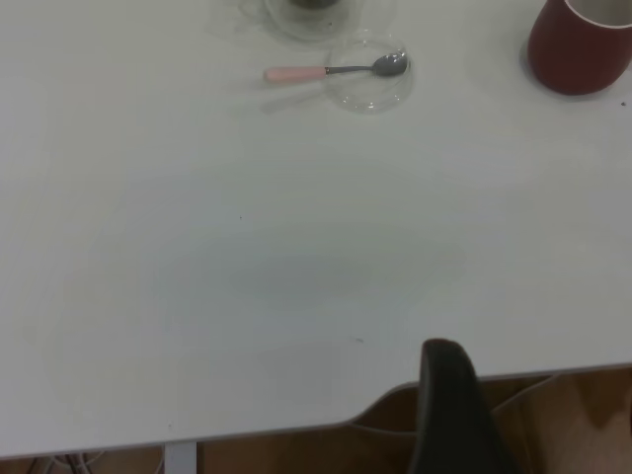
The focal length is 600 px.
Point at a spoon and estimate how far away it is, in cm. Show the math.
Position in the image: (393, 63)
Endpoints: (266, 80), (407, 62)
Size in pixels = √((407 - 266)² + (80 - 62)²) = 142 px
Physical size ≈ 13.7 cm
Distance from the camera = focal length × physical size / size in pixels = 600 × 13.7 / 142 = 57.9 cm
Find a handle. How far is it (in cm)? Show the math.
Position in the image: (275, 74)
Endpoints: (264, 75), (325, 74)
Size in pixels = √((325 - 264)² + (75 - 74)²) = 61 px
Physical size ≈ 5.8 cm
Distance from the camera = focal length × physical size / size in pixels = 600 × 5.8 / 61 = 57.0 cm
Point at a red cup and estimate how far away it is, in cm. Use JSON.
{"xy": [580, 41], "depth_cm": 51.5}
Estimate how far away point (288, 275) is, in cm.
49.9
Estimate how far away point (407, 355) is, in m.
0.47
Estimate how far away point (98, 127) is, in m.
0.56
